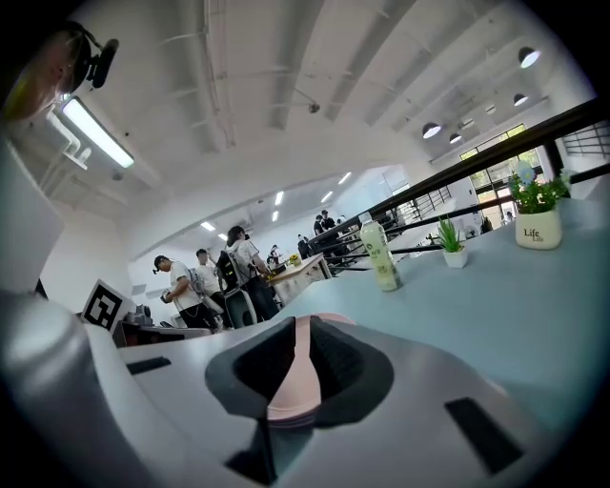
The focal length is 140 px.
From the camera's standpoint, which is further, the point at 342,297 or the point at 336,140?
the point at 336,140

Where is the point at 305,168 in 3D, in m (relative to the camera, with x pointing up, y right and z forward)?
(1.657, 0.023, 2.799)

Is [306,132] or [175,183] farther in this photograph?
[306,132]

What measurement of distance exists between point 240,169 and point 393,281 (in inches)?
118.11

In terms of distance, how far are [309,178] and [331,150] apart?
1.060 m

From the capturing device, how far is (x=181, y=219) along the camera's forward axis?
210.6cm

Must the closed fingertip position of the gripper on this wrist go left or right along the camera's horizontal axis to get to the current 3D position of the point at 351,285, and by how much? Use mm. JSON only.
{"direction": "right", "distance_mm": 181}

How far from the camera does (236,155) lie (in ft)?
7.947

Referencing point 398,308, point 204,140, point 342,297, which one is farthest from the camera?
point 204,140

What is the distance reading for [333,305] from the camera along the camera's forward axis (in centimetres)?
43.4

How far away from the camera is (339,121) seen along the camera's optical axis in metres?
3.123

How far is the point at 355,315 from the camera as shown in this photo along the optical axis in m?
0.328

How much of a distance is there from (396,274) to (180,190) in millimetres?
3315

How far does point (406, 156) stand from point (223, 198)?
5592 millimetres

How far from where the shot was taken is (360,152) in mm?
3274

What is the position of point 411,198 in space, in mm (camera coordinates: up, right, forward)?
(309, 680, 769)

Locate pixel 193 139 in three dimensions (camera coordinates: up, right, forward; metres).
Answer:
(1.925, -1.972, 1.835)

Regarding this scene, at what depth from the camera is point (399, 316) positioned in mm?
244

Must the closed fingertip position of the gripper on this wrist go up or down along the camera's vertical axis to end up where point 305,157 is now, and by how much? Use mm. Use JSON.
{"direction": "up", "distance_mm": 1984}

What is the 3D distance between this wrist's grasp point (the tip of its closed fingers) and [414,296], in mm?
311

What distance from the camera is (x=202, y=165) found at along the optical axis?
2.232 m

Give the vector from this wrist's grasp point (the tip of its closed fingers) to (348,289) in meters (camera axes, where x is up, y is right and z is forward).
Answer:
(-0.099, 0.166, 0.391)

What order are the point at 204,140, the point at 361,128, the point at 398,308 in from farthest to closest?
the point at 361,128
the point at 204,140
the point at 398,308

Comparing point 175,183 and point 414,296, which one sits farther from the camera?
point 175,183

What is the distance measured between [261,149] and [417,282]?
330.6 centimetres

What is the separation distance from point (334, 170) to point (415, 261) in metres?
3.167

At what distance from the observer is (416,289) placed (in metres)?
0.291
